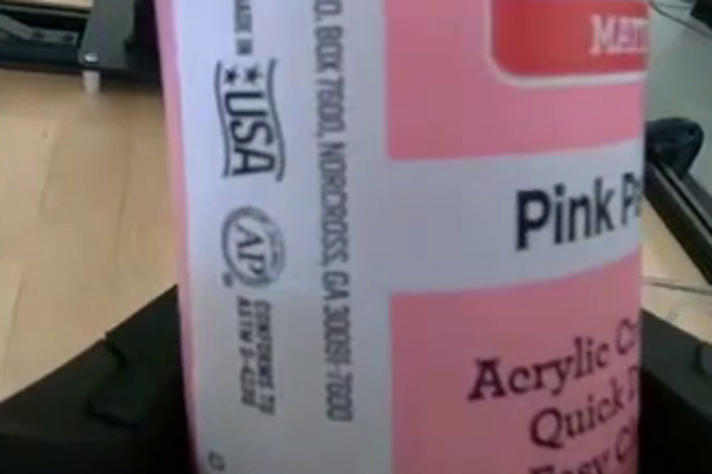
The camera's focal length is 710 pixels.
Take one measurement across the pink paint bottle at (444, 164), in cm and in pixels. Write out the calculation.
Actual size ≈ 4.1 cm
Opposite edges: (176, 164), (640, 164)
Size in pixels = 640 - 176 = 464 px
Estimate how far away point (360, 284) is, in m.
0.054
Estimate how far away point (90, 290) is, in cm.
37.1
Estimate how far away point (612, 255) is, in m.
0.062
